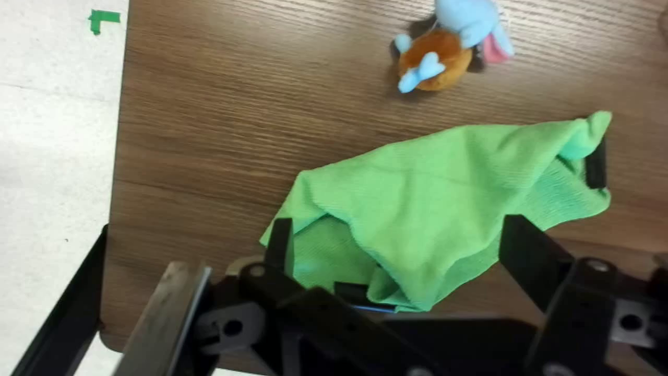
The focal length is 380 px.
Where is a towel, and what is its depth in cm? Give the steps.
Position in the image: (418, 193)
Opposite edges: (424, 135), (462, 284)
Size in pixels = √((462 − 424)² + (284 − 135)²) = 154 px
Real size ≈ 11.7 cm
Distance = focal length × real size ÷ size in pixels = 380 × 11.7 ÷ 154 = 28.9 cm
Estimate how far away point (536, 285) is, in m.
0.139
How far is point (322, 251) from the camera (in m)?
0.301
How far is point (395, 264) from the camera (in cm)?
28.1
